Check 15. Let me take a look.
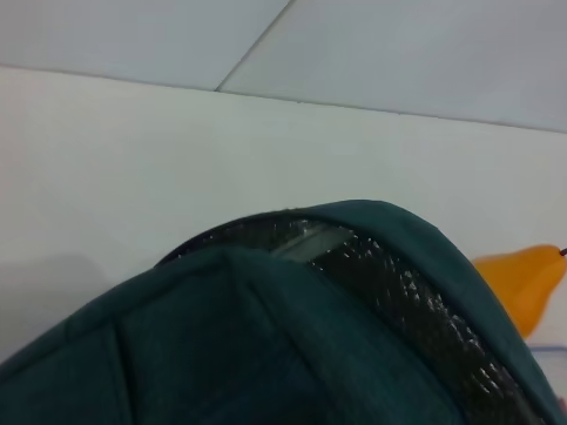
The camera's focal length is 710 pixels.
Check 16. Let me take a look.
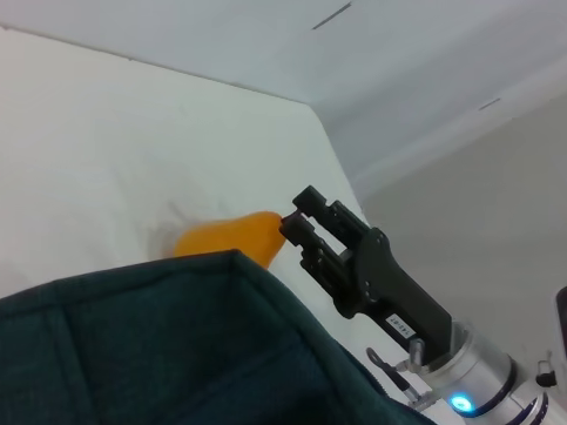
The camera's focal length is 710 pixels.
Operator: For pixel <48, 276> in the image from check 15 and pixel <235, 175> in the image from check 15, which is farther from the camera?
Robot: Pixel <235, 175> in the image from check 15
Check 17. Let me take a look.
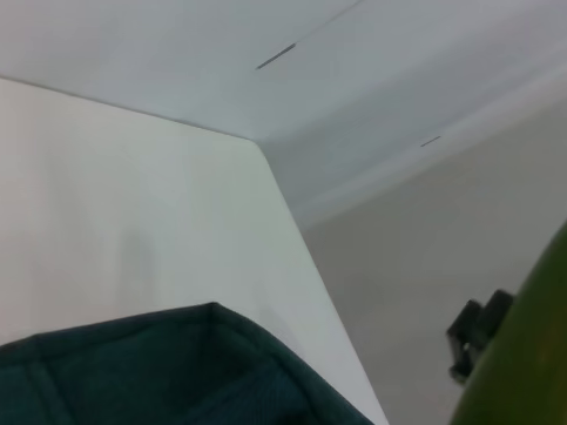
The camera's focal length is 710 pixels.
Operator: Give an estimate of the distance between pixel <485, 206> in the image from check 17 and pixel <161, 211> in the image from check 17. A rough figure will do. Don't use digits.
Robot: One thousand eighty-nine millimetres
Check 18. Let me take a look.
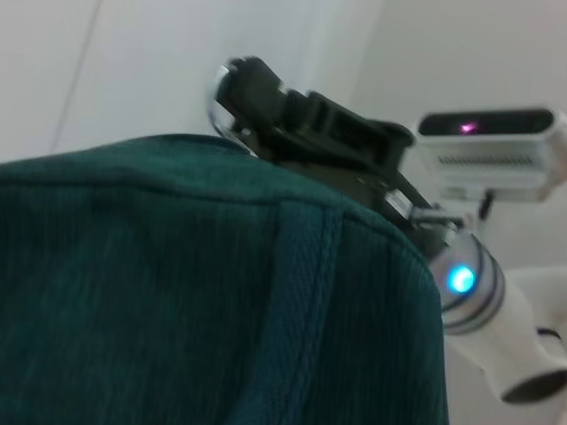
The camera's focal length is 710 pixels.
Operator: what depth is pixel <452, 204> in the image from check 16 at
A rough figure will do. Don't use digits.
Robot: One thousand six hundred thirty-two millimetres
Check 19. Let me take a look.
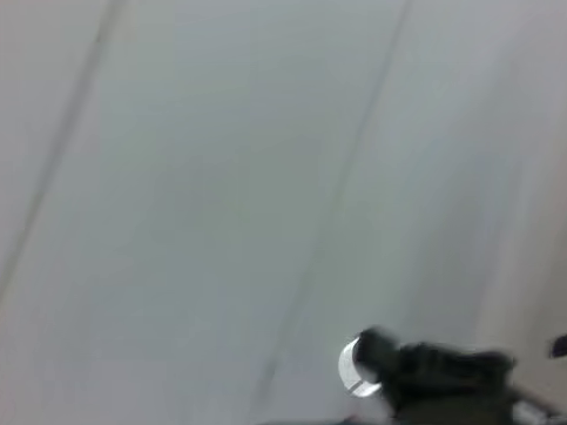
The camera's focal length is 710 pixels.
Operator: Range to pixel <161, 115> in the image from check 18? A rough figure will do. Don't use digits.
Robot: Eight hundred twenty-five millimetres
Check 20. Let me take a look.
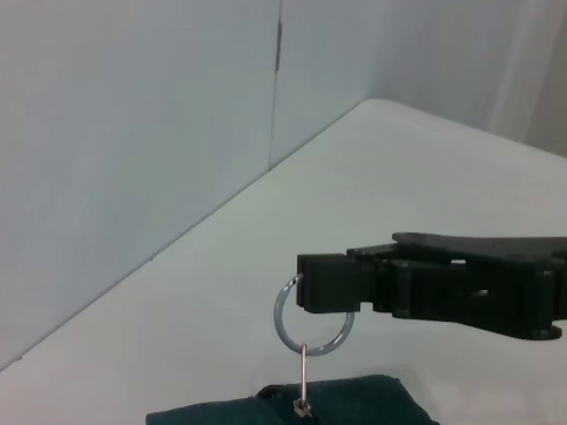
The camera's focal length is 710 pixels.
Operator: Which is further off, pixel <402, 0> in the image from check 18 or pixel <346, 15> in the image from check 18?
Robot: Pixel <402, 0> in the image from check 18
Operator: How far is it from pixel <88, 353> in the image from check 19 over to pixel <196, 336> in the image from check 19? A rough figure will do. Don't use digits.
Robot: One hundred twenty-seven millimetres
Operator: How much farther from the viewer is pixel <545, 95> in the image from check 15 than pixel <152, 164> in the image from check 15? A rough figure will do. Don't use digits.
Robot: Three hundred seventeen millimetres
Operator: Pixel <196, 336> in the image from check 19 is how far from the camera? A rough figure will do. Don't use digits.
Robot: Six hundred forty-five millimetres
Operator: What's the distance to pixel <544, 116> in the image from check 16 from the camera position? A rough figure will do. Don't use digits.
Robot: One thousand five hundred thirty-three millimetres
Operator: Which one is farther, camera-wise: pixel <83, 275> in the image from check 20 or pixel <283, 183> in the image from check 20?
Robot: Pixel <283, 183> in the image from check 20
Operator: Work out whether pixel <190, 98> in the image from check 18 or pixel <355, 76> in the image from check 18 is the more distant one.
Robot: Pixel <355, 76> in the image from check 18
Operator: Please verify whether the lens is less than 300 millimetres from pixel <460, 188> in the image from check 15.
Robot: Nope
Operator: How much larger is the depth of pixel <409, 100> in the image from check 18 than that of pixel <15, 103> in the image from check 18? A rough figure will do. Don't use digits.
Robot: Nine hundred fifty millimetres
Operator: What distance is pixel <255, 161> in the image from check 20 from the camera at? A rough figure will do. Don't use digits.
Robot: Six hundred fifty-six millimetres
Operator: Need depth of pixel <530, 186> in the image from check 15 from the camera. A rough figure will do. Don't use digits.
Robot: Seven hundred seventy-three millimetres
